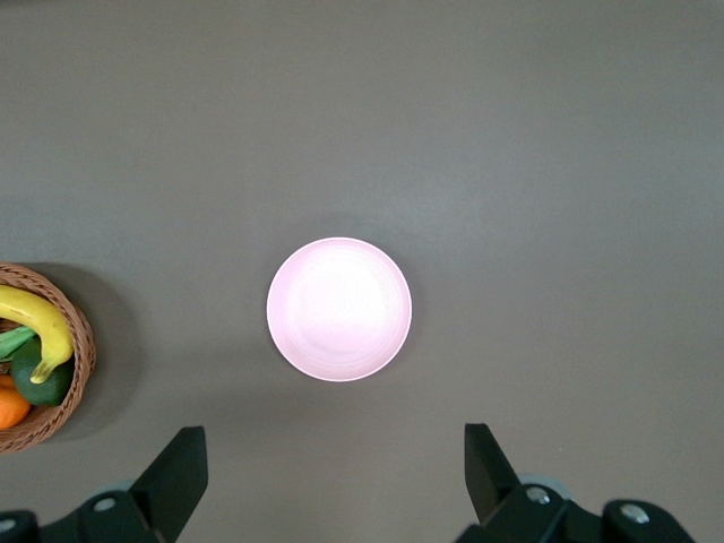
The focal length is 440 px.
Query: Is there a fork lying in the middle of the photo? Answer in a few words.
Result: No, there isn't.
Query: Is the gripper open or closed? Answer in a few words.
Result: It is open.
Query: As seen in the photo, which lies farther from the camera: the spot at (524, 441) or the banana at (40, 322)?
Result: the spot at (524, 441)
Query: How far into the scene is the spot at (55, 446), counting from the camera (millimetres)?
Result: 617 mm
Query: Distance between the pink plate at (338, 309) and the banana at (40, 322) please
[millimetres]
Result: 378 mm
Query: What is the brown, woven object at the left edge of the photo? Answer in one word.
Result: Basket
